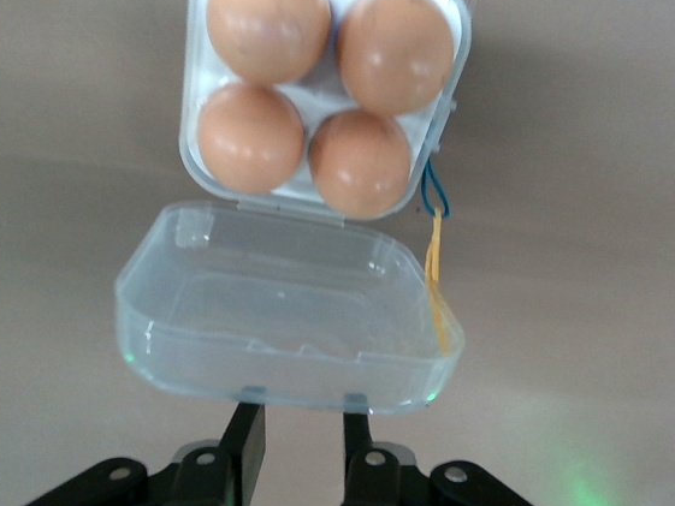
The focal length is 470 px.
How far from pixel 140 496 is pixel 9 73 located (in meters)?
0.18

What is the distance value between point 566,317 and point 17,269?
13.36 inches

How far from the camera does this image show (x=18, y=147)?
0.698 ft

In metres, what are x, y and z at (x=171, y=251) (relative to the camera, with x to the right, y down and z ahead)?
(-0.074, -0.001, 0.208)

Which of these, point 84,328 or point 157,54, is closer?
point 157,54

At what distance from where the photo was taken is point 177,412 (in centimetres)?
34.5

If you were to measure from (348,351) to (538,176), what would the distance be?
13.7 centimetres

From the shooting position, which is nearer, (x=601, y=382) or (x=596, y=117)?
(x=596, y=117)

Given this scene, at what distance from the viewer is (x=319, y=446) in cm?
38.8

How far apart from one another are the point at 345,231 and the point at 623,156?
0.492 ft

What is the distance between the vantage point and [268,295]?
0.721 feet

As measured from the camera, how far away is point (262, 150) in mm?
171

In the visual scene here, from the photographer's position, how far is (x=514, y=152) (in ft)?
0.77

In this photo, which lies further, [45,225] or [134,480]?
[45,225]

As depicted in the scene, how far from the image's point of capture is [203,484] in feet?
0.35

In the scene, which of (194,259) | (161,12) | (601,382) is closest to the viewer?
(161,12)

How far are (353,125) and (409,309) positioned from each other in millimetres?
96

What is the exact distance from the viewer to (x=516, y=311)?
30.8 centimetres

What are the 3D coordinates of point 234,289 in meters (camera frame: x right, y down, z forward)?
(-0.047, 0.016, 0.214)

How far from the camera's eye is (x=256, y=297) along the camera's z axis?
0.22m

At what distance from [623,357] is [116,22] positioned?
15.13 inches

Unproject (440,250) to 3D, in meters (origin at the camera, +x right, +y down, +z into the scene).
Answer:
(0.060, -0.001, 0.271)

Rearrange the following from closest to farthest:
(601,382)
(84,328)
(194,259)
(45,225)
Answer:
(194,259) → (45,225) → (84,328) → (601,382)
